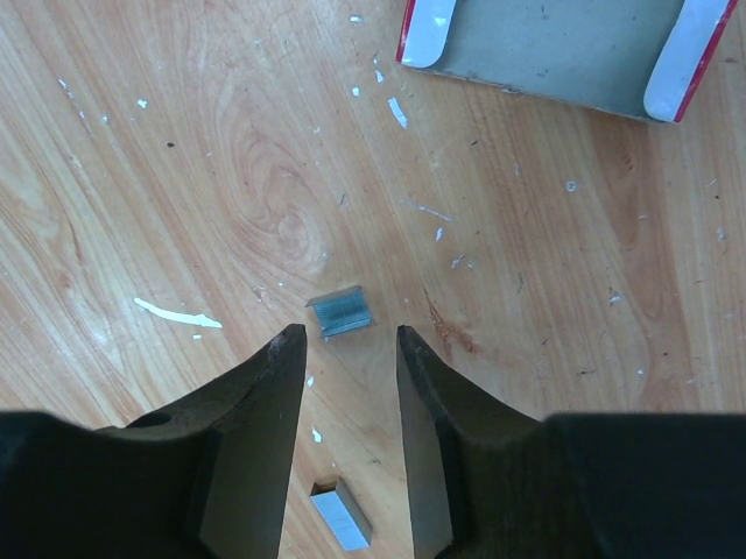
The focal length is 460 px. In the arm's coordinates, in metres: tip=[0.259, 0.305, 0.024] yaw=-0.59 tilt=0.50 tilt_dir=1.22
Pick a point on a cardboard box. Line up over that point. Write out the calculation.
Cardboard box: pixel (631, 57)
Going straight down, the gripper lands at: (353, 325)
Offset right in the picture ≈ 0.073 m
Offset up in the picture ≈ 0.084 m
Picture right, in the arm's axes = (cos(yaw), sin(yaw)) = (cos(-0.59), sin(-0.59)) = (0.831, -0.556)
Picture up, in the arm's axes = (-sin(yaw), cos(yaw)) = (0.556, 0.831)
Move = offset right × picture right + offset up × picture up = 0.073 × (0.831, -0.556) + 0.084 × (0.556, 0.831) = (0.107, 0.029) m
Target = tip + move = (0.259, 0.305) + (0.107, 0.029) = (0.366, 0.334) m
Distance to move = √(0.107² + 0.029²) = 0.111 m
Lined up already (within 0.02 m)? 0.111 ≥ 0.02, so no
